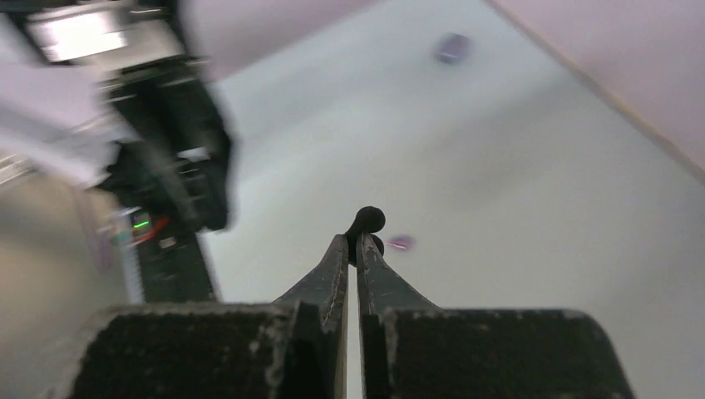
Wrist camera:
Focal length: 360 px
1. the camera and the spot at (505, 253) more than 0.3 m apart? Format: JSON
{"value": true}
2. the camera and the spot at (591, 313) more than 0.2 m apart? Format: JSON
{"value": true}
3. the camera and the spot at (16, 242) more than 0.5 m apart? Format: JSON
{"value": true}
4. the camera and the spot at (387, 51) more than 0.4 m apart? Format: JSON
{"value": true}
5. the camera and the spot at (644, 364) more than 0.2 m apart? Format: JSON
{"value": true}
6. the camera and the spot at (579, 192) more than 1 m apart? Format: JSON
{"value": false}
